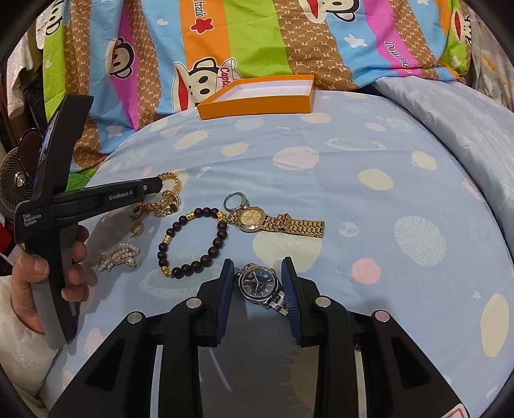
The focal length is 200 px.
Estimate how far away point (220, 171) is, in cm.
21.1
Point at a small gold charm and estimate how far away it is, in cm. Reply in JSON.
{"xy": [138, 228], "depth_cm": 18.2}
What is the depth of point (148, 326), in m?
0.062
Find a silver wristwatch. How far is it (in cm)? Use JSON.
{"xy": [259, 285], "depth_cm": 11.4}
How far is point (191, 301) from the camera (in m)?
0.075
